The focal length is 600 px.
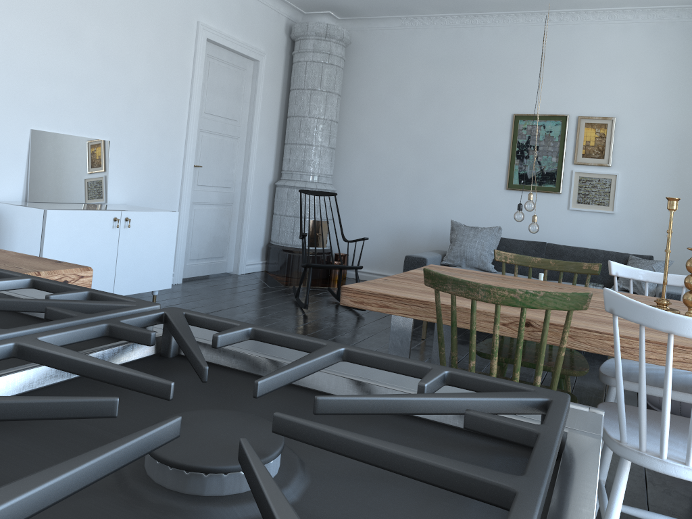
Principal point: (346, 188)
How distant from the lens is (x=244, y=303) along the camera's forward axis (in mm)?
5009

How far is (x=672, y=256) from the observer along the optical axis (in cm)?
571

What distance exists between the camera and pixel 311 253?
670cm

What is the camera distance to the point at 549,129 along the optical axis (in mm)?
6235

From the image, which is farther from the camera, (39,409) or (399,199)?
(399,199)

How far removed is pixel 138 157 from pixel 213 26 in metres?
1.57

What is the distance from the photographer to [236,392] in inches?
16.9

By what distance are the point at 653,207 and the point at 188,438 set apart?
630cm

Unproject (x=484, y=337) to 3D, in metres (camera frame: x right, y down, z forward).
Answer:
(1.08, 1.16, 4.63)

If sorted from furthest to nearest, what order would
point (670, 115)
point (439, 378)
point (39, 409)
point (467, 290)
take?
point (670, 115) → point (467, 290) → point (439, 378) → point (39, 409)

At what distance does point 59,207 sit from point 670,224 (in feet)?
19.4

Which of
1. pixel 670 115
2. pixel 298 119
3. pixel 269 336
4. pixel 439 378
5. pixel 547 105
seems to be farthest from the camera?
pixel 298 119

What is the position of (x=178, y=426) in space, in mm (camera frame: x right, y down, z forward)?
(-79, 112, 280)

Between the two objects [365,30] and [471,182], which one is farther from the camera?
[365,30]

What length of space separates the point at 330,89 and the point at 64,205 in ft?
10.6

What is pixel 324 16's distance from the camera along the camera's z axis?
7088mm

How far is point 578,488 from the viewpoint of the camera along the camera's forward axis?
299 mm

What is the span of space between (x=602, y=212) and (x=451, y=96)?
79.7 inches

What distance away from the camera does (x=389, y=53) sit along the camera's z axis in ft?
23.1

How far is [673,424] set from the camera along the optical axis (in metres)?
1.75

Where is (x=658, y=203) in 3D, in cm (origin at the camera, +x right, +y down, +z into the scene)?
(304, 15, 578)

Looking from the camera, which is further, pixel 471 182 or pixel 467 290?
pixel 471 182

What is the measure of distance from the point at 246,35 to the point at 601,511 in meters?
5.55
